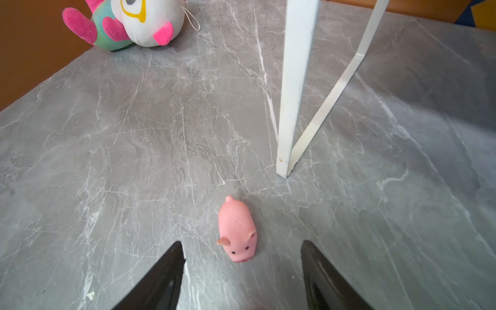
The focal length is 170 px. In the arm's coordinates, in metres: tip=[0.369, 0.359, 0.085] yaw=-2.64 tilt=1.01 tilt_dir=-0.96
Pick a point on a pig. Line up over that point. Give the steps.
Pig: pixel (236, 223)
Going straight down, the gripper lands at: (254, 254)
Offset right in the picture ≈ -0.013 m
Offset up in the picture ≈ 0.021 m
Picture right, in the arm's axes = (cos(yaw), sin(yaw)) = (cos(-2.64), sin(-2.64)) = (-0.877, -0.481)
Picture up, in the arm's axes = (-sin(yaw), cos(yaw)) = (0.481, -0.877)
Move = offset right · picture right + offset up · picture up = -0.013 · (-0.877, -0.481) + 0.021 · (0.481, -0.877) = (0.022, -0.012) m
Goal = tip + move = (0.369, 0.359) + (0.022, -0.012) = (0.391, 0.347) m
Distance to move = √(0.022² + (-0.012)²) = 0.025 m
Lined up before the move (within 0.02 m)? 0.025 ≥ 0.02, so no
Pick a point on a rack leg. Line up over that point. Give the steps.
Rack leg: pixel (291, 107)
Going straight down, the gripper lands at: (254, 254)
Offset right in the picture ≈ 0.032 m
Offset up in the picture ≈ 0.066 m
Picture right, in the arm's axes = (cos(yaw), sin(yaw)) = (cos(-2.64), sin(-2.64)) = (-0.877, -0.481)
Picture up, in the arm's axes = (-sin(yaw), cos(yaw)) = (0.481, -0.877)
Move = offset right · picture right + offset up · picture up = 0.032 · (-0.877, -0.481) + 0.066 · (0.481, -0.877) = (0.004, -0.073) m
Goal = tip + move = (0.369, 0.359) + (0.004, -0.073) = (0.373, 0.286) m
Distance to move = √(0.004² + (-0.073)²) = 0.073 m
Lined up before the move (within 0.02 m)? 0.073 ≥ 0.02, so no
